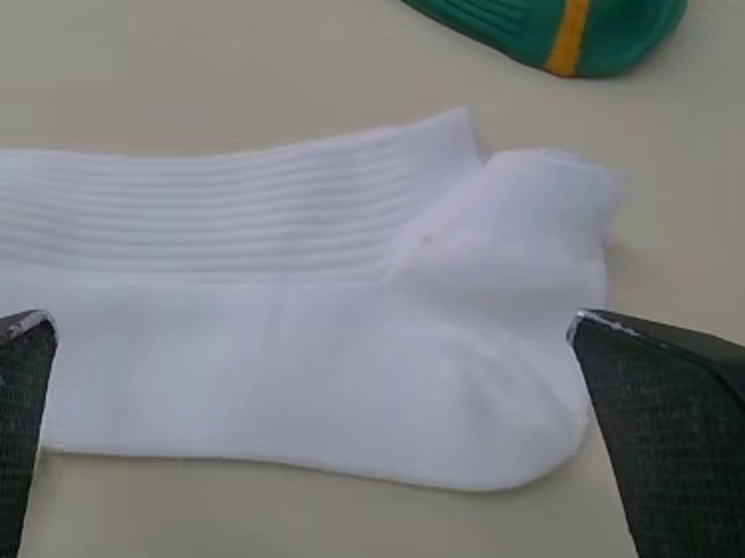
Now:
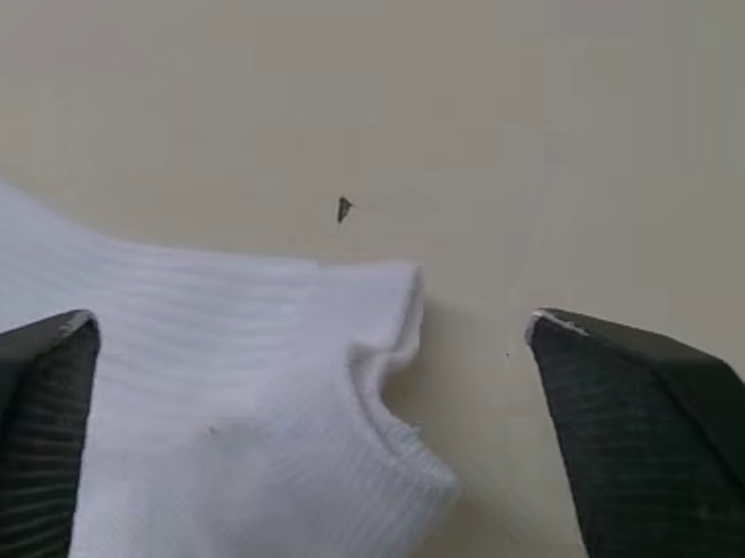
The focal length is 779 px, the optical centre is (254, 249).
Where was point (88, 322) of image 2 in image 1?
on the gripper
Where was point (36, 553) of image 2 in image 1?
on the gripper
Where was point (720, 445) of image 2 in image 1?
on the gripper
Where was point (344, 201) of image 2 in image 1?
hidden
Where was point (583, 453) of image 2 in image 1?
on the gripper
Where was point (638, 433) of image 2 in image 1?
on the gripper
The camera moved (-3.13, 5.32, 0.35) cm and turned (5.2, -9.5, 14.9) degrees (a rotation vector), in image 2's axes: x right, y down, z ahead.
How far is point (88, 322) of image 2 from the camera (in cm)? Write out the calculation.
Same point in image 1: it moves with the camera, so can't triangulate
Estimated depth ≈ 10.1 cm
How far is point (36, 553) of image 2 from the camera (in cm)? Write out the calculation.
Same point in image 1: it moves with the camera, so can't triangulate
Estimated depth ≈ 7.5 cm
